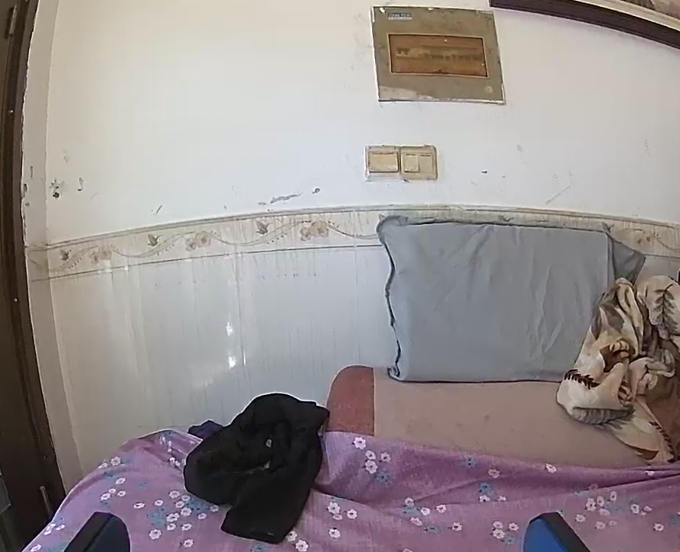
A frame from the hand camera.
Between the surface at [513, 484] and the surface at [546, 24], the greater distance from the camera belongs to the surface at [546, 24].
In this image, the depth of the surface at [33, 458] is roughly 1.076 m.
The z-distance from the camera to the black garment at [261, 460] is 0.882 m.
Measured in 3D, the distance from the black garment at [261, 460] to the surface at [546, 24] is 1.375 m.
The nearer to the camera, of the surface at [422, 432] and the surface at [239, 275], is the surface at [422, 432].
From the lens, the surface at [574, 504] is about 0.763 m away.
